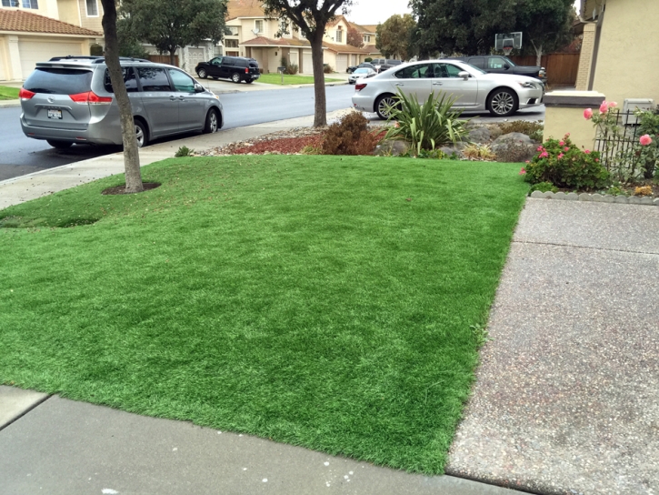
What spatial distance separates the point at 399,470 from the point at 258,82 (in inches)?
1812

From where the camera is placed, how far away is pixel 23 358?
362 centimetres

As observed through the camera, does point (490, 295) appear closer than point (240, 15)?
Yes

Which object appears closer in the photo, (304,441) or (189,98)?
(304,441)

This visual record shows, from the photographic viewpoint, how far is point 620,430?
2.80m

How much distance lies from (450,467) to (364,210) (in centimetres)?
412

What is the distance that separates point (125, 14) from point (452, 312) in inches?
1680

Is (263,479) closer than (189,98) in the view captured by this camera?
Yes

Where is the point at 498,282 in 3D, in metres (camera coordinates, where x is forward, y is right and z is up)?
(4.54, 1.32, -0.27)

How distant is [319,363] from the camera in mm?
3395

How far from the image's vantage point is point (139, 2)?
1473 inches

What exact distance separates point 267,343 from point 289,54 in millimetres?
65386

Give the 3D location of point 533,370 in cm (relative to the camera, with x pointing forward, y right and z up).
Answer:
(334, 117, -71)

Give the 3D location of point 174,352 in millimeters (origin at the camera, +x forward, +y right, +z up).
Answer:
(3578, -957, -646)

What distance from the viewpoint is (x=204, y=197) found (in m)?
7.55

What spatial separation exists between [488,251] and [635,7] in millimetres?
10259

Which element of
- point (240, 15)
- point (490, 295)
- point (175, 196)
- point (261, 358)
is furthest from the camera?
point (240, 15)

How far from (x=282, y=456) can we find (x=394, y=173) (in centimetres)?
619

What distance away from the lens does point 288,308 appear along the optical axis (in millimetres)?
4074

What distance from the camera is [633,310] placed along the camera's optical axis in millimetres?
4027

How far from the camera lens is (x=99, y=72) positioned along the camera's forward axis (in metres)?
11.6

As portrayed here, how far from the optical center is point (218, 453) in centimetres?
276

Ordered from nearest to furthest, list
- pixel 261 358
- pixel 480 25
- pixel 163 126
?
pixel 261 358, pixel 163 126, pixel 480 25
